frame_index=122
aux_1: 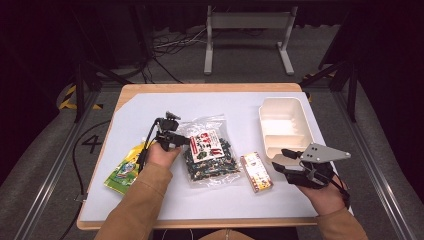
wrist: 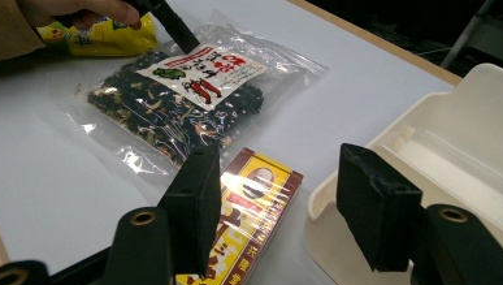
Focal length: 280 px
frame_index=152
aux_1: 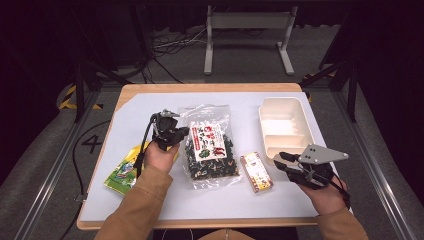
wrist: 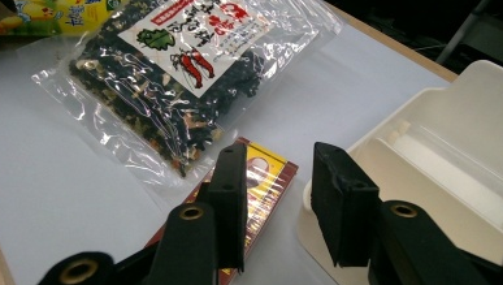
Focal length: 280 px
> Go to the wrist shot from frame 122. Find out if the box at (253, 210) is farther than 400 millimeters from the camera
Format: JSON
{"answer": false}
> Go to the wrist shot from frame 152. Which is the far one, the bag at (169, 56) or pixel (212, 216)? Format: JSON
{"answer": "bag at (169, 56)"}
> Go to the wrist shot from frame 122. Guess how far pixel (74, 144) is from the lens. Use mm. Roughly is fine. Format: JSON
{"answer_mm": 267}
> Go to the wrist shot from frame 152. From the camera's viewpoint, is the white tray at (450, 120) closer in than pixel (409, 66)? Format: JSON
{"answer": true}
